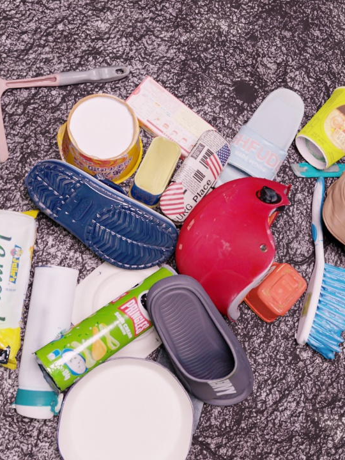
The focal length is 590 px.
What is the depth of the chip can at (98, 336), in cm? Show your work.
Edge pixels: (39, 366), (176, 273)
True size across the view ≈ 24.5 cm
Size in pixels = √((176 - 39)² + (366 - 273)²) = 166 px
Depth = focal length × true size / size in pixels = 590 × 24.5 / 166 = 87.1 cm
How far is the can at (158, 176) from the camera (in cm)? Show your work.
Edge pixels: (170, 140), (140, 202)
True size across the view ≈ 11.3 cm
Size in pixels = √((170 - 140)² + (202 - 140)²) = 69 px
Depth = focal length × true size / size in pixels = 590 × 11.3 / 69 = 96.6 cm
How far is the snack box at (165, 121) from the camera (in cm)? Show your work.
Edge pixels: (133, 91), (196, 142)
True size across the view ≈ 14.1 cm
Size in pixels = √((196 - 133)² + (142 - 91)²) = 81 px
Depth = focal length × true size / size in pixels = 590 × 14.1 / 81 = 102.7 cm
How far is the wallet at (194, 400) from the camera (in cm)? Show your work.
Edge pixels: (160, 347), (198, 423)
True size across the view ≈ 13.7 cm
Size in pixels = √((198 - 160)² + (423 - 347)²) = 85 px
Depth = focal length × true size / size in pixels = 590 × 13.7 / 85 = 95.1 cm
